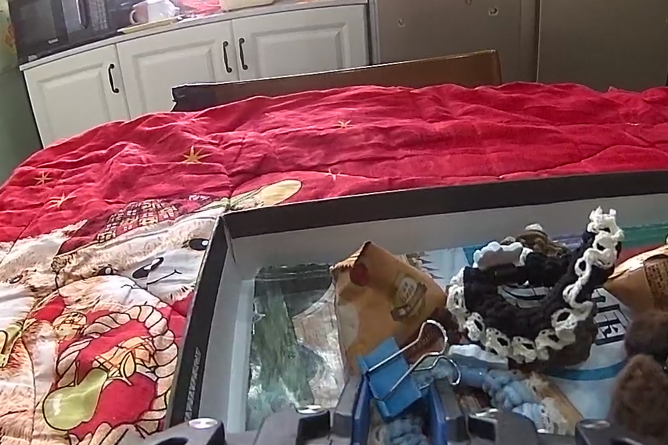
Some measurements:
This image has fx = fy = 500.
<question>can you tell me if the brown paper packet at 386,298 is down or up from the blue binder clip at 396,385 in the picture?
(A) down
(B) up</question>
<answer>(B)</answer>
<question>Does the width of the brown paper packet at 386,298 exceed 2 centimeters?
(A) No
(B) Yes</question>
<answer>(B)</answer>
